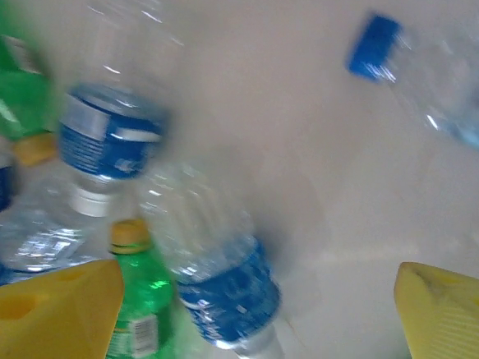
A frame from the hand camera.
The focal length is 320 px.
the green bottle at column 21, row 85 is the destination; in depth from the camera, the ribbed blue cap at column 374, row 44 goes farther
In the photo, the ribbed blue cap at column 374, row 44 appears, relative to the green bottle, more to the right.
